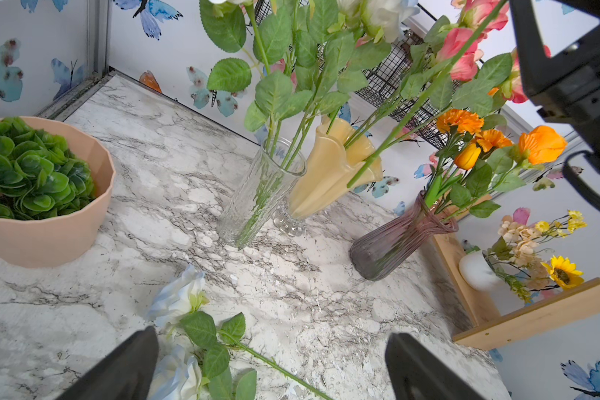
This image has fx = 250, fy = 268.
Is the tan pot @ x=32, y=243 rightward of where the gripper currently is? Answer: No.
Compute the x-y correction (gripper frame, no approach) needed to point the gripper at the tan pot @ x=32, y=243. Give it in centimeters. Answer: Left: 24.4 centimeters and down: 6.2 centimeters.
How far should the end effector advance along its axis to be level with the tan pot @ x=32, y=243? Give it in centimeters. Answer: Roughly 14.7 centimeters.
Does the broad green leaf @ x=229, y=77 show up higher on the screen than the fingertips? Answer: Yes.
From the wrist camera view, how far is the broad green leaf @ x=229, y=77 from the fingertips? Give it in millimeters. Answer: Roughly 256 millimeters.
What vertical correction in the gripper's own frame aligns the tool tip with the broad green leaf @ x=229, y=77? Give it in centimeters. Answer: Up: 8.0 centimeters.
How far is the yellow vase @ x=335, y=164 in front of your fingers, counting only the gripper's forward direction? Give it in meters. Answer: Roughly 0.325 meters.
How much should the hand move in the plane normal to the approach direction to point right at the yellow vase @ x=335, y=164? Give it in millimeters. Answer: Right: 105 millimeters and down: 42 millimeters.
